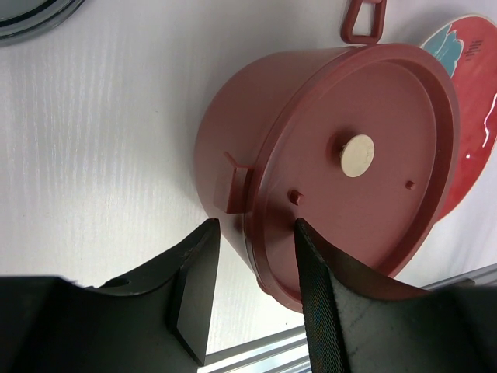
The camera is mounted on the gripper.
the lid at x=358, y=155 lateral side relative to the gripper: Right.
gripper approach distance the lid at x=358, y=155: 2.3 cm.
